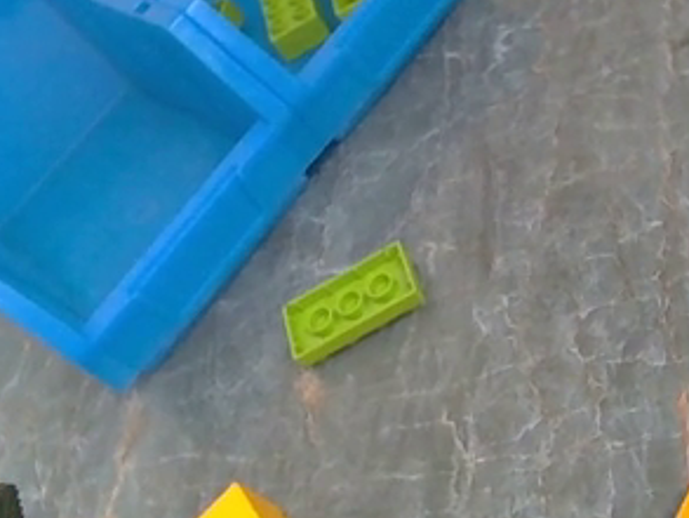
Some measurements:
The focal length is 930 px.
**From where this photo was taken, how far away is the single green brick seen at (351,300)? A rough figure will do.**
It's about 43 cm away.

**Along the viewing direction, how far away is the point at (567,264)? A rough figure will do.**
39 cm, roughly.

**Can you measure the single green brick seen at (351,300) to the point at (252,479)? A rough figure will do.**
Just about 9 cm.

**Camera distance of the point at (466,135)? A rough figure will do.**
I'd estimate 46 cm.

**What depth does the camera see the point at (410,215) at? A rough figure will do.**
Around 45 cm.

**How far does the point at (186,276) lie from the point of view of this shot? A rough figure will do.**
It's about 45 cm away.

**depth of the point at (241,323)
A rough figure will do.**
47 cm, roughly.

